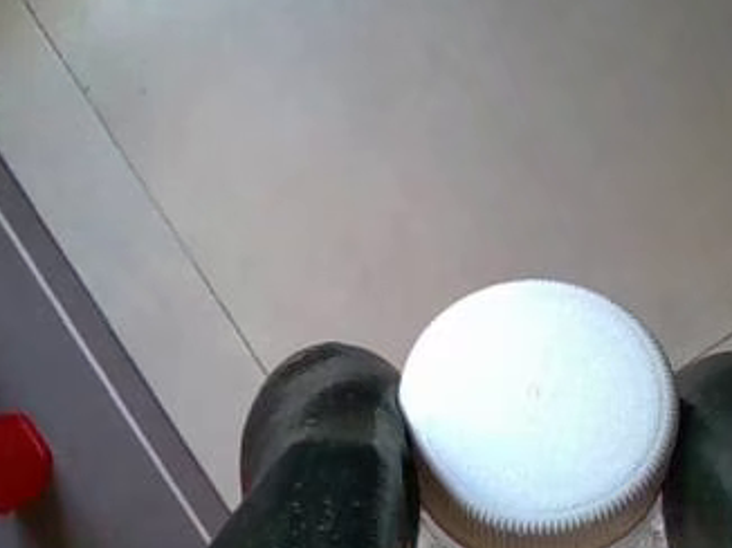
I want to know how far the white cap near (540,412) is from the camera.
83 millimeters.
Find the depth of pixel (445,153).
661 millimeters.
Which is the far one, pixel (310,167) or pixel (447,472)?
Pixel (310,167).
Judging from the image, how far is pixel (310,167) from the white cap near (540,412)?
623 millimeters.
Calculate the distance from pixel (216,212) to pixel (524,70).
258 millimeters.
